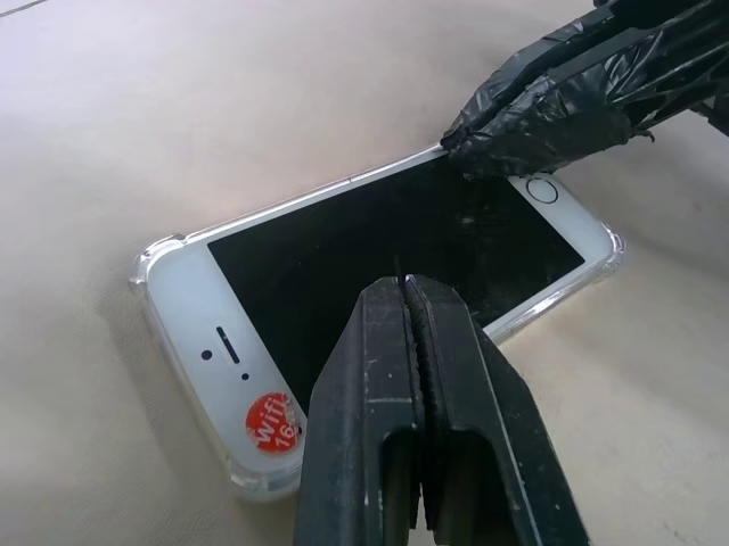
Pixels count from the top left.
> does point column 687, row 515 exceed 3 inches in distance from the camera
yes
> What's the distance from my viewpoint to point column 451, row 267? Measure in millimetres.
120 millimetres
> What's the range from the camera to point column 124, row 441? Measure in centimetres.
9 centimetres
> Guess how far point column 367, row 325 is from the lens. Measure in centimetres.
7 centimetres
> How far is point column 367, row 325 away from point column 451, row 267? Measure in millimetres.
52 millimetres
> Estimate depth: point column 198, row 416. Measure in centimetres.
9 centimetres
